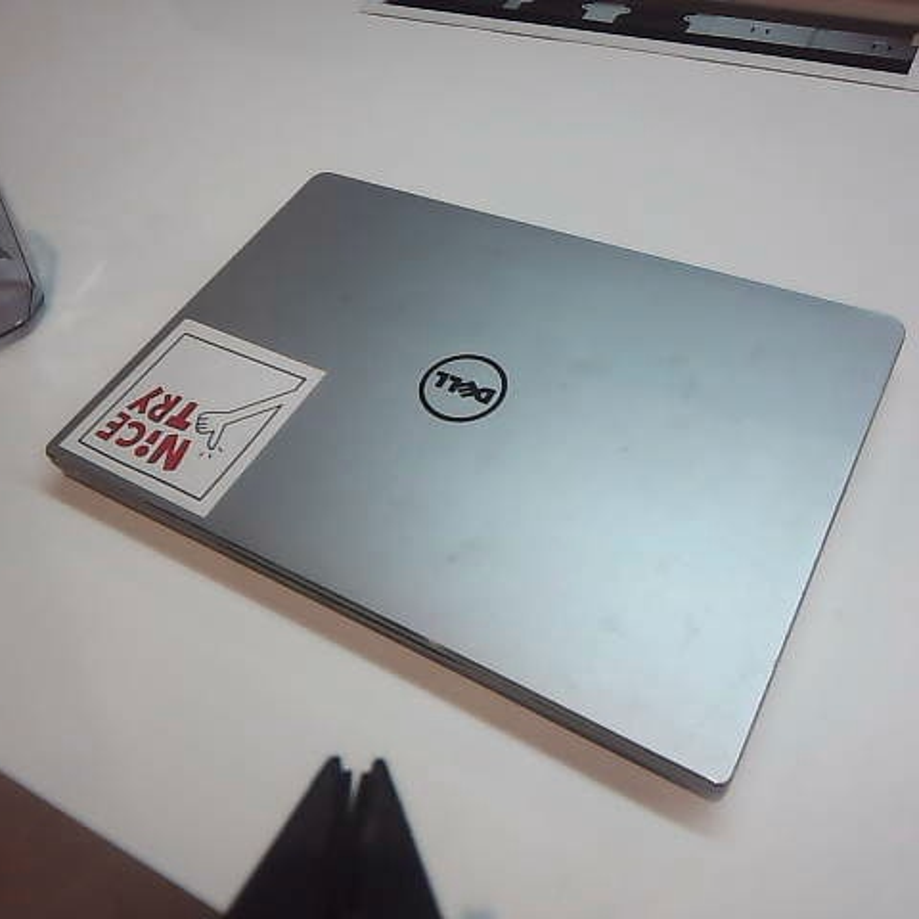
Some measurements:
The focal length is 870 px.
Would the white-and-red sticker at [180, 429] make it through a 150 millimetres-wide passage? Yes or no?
Yes

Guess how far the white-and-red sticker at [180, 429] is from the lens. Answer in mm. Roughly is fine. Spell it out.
Four hundred two millimetres

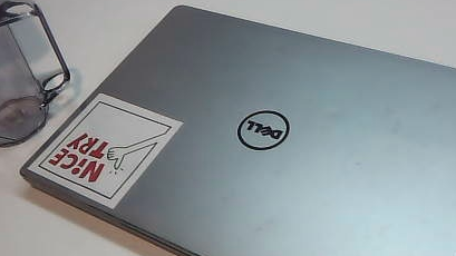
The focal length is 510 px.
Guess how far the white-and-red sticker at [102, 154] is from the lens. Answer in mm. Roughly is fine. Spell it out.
Four hundred millimetres

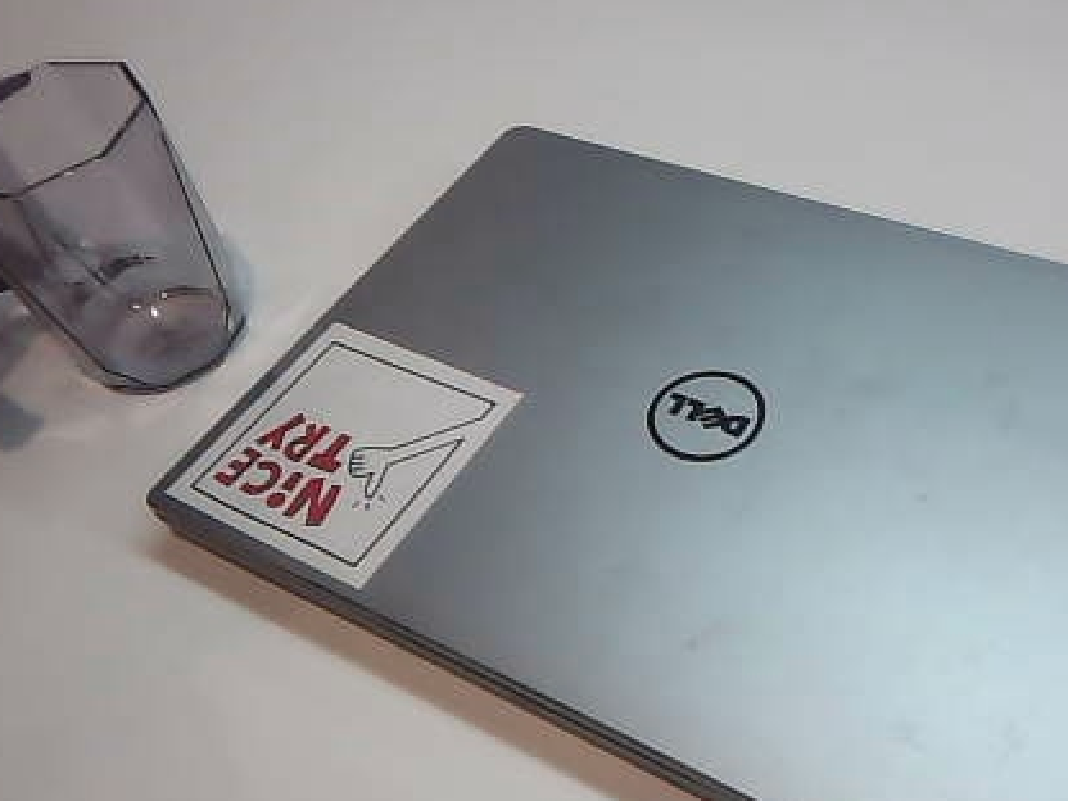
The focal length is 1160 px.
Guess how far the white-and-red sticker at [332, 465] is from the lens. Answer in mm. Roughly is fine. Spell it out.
Four hundred three millimetres

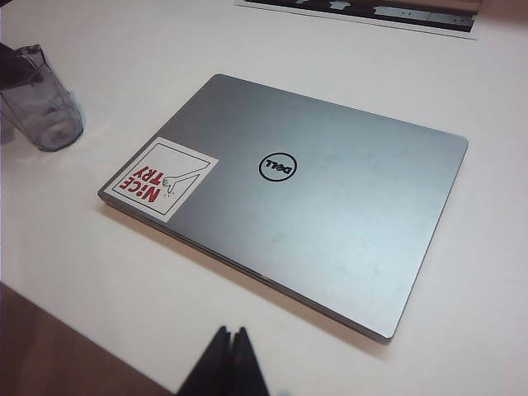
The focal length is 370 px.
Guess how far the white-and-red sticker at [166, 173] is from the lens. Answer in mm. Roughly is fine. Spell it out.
Four hundred nine millimetres

